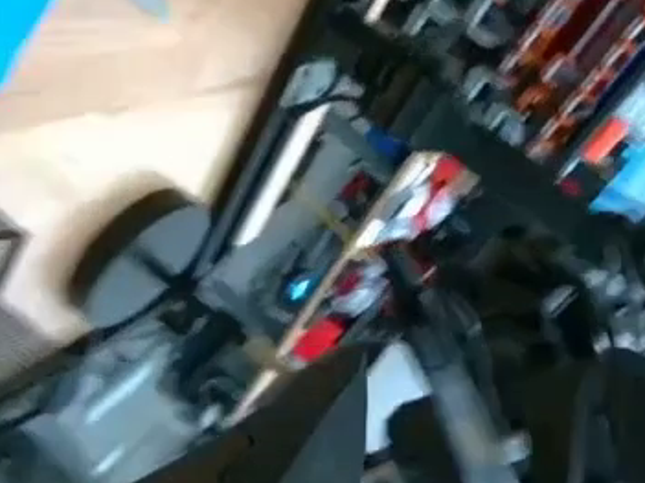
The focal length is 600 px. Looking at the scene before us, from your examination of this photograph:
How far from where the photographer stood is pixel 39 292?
53.4cm

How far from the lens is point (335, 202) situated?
4481 mm

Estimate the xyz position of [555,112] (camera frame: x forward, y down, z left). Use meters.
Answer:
(2.004, -0.456, -0.821)

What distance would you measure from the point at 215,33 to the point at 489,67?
5.819 ft

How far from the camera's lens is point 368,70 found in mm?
572

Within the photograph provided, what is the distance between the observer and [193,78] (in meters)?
0.498

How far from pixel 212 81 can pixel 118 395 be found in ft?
4.044

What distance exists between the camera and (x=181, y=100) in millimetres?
504

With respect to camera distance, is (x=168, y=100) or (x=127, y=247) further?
(x=127, y=247)

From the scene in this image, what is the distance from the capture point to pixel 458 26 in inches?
80.71

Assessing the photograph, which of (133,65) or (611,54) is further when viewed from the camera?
(611,54)

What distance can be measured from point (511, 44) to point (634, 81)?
1.437 feet

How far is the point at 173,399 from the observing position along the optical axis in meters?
3.254

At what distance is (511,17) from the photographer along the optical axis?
78.95 inches

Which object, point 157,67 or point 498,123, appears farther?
point 498,123

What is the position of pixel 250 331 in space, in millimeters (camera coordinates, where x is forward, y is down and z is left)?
(3296, 488, 369)

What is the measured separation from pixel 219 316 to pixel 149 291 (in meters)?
2.711

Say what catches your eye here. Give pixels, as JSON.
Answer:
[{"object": "blurred pen", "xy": [467, 432]}]
